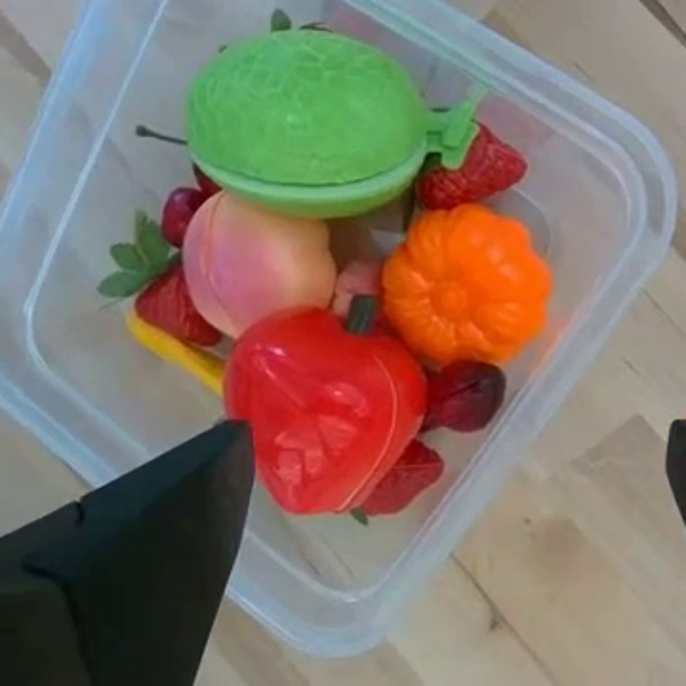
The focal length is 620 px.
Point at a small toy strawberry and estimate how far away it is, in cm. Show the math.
Location: (416, 473)
Edge pixels: (380, 514), (434, 449)
Span in pixels = √((434 − 380)² + (514 − 449)²) = 85 px
Real span ≈ 3.0 cm
Distance from the camera = focal length × real span / span in pixels = 620 × 3.0 / 85 = 21.9 cm
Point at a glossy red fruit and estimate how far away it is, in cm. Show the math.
Location: (176, 218)
Edge pixels: (165, 239), (191, 189)
Span in pixels = √((191 − 165)² + (239 − 189)²) = 56 px
Real span ≈ 2.1 cm
Distance from the camera = focal length × real span / span in pixels = 620 × 2.1 / 56 = 23.2 cm
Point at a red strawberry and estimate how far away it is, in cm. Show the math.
Location: (492, 170)
Edge pixels: (433, 209), (508, 144)
Span in pixels = √((508 − 433)² + (209 − 144)²) = 99 px
Real span ≈ 3.0 cm
Distance from the camera = focal length × real span / span in pixels = 620 × 3.0 / 99 = 18.8 cm
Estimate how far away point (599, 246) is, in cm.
20.9
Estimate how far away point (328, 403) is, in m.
0.165
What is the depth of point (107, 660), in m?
0.063
